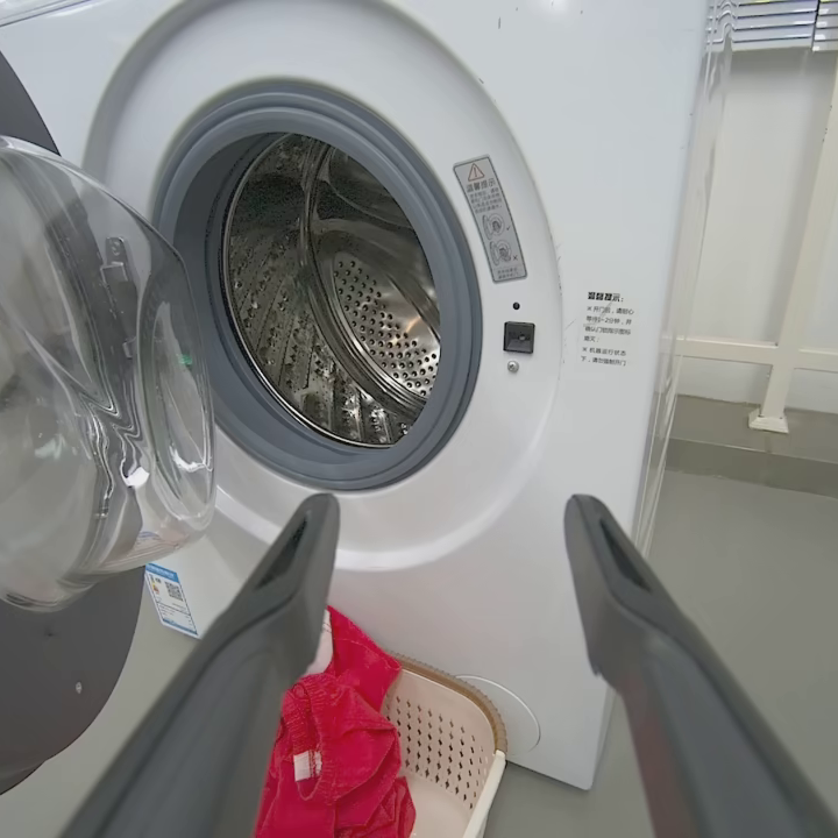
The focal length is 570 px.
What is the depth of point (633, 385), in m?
0.410
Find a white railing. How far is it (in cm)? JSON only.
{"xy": [788, 356], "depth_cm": 124.5}
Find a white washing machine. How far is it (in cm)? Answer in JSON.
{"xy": [416, 153], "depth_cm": 43.4}
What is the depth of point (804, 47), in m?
1.078
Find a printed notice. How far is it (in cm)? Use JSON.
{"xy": [473, 172], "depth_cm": 41.6}
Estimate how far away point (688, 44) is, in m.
0.316
